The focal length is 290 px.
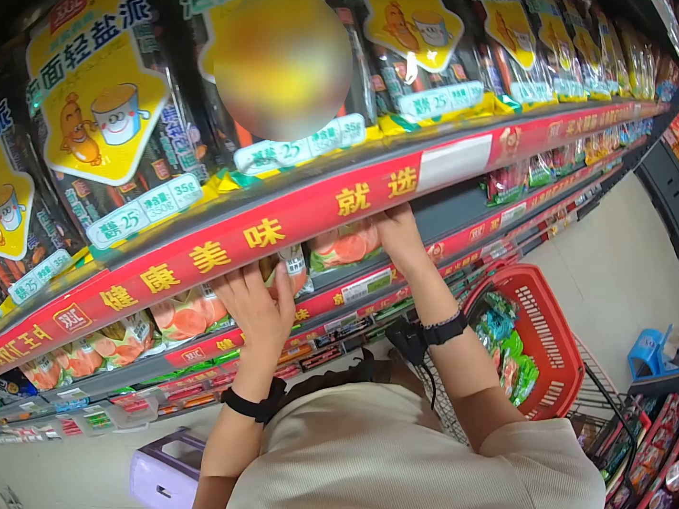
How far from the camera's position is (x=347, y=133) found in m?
0.172

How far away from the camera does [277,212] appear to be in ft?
0.608

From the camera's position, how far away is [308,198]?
0.617ft

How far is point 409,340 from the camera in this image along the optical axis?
0.378 meters

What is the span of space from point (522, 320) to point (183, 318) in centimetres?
87.0

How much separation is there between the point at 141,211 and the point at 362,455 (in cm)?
24.4

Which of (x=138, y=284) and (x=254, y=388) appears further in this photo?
(x=254, y=388)

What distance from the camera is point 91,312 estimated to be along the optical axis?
16.5 centimetres

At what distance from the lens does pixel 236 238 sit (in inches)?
7.25

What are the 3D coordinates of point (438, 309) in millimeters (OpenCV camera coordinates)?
(128, 70, 360)

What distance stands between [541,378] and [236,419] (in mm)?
879

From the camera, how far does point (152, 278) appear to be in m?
0.172

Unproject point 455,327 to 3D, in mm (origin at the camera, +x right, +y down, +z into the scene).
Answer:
(149, 93, 347)

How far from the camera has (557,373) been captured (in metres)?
0.660

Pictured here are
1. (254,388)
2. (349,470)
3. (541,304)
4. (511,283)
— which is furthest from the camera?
(511,283)

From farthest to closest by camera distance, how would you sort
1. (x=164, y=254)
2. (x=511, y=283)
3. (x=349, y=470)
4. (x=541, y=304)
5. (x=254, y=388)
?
(x=511, y=283) → (x=541, y=304) → (x=254, y=388) → (x=349, y=470) → (x=164, y=254)

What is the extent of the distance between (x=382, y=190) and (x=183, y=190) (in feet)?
0.442

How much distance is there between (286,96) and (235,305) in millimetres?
254

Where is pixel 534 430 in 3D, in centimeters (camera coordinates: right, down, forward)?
(19.4, 17.3, 20.3)

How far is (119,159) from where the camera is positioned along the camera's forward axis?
12.2 centimetres

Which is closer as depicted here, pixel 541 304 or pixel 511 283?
pixel 541 304

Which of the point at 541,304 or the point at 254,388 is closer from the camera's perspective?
the point at 254,388

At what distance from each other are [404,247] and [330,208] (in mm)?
182
